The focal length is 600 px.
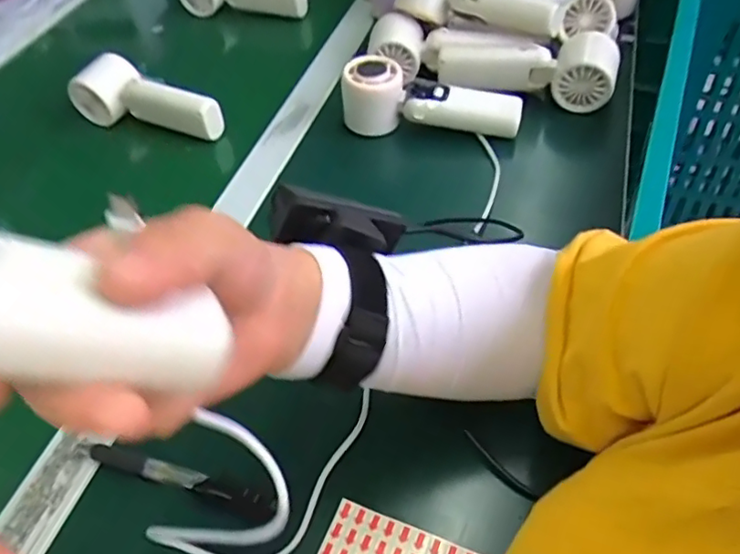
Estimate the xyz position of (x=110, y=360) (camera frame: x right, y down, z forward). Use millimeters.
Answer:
(-69, 22, 160)

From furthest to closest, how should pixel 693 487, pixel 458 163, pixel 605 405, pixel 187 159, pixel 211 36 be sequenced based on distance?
pixel 211 36, pixel 187 159, pixel 458 163, pixel 605 405, pixel 693 487

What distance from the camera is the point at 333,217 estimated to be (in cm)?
29.9

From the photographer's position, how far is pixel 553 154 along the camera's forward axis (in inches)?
23.09

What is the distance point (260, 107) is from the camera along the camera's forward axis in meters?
0.90

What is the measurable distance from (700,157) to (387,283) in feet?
2.15

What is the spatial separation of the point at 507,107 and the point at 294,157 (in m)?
0.22

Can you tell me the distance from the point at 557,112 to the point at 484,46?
94 mm

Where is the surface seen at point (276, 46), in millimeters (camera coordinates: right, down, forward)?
(-129, -316, 819)

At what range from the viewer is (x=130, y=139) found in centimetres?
65.0

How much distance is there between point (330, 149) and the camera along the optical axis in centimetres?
60.3

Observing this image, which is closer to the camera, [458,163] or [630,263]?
[630,263]

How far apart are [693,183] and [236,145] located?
0.66m

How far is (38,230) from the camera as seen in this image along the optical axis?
0.76 m

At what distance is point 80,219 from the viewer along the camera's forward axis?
74.2cm

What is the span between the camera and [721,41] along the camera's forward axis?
62.9cm

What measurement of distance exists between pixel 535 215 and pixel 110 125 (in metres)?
0.45

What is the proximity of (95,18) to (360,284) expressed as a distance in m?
0.99

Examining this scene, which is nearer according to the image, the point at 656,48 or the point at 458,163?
the point at 458,163

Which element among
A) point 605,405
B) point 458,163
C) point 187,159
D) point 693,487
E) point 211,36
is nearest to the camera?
point 693,487

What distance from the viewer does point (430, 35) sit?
2.033ft

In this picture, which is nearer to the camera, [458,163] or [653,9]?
[458,163]

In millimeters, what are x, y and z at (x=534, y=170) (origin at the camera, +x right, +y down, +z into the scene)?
(159, -103, 580)
